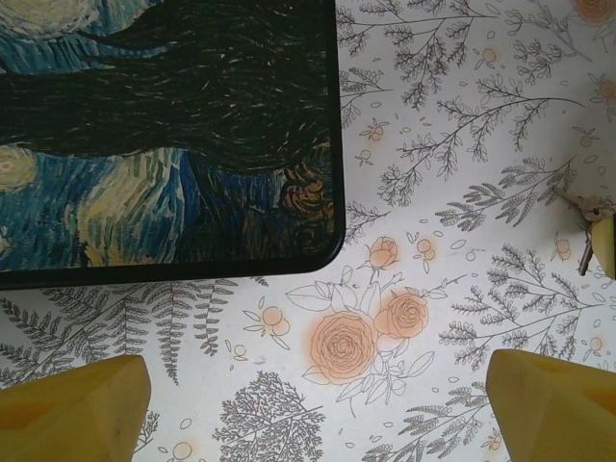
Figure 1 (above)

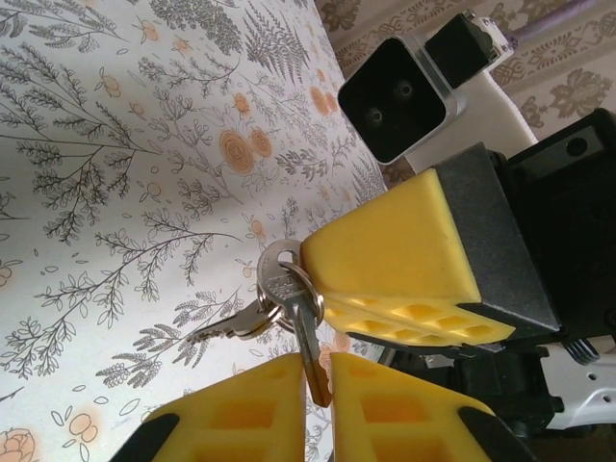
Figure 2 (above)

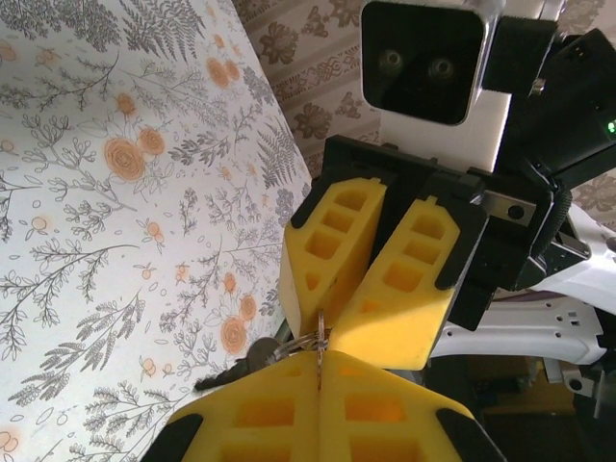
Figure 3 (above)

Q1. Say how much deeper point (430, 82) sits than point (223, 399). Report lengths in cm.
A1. Point (430, 82) is farther by 6.3 cm.

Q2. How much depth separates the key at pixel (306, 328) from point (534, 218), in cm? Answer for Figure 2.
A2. It's 3.5 cm farther away.

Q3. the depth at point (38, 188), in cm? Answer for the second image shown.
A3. Its depth is about 17.7 cm.

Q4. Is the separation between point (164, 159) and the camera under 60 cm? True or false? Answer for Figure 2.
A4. true

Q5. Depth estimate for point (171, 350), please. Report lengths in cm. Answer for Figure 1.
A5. Approximately 19.2 cm.

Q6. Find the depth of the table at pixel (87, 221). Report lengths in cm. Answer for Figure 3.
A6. I'd estimate 28.3 cm.

